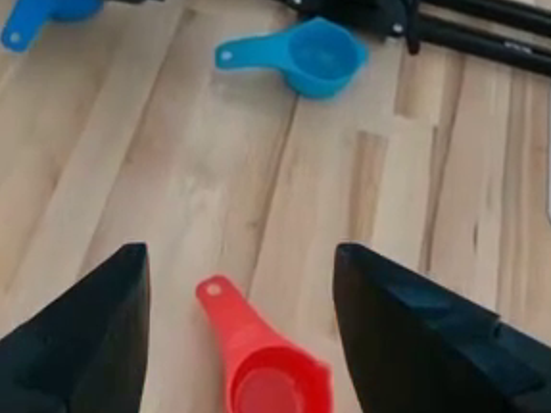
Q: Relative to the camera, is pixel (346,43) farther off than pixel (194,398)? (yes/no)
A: Yes
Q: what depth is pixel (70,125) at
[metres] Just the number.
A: 0.553
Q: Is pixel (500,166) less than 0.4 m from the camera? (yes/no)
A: No
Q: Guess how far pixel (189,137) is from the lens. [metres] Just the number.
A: 0.575
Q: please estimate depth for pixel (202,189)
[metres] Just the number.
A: 0.556
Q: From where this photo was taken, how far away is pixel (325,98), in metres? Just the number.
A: 0.623
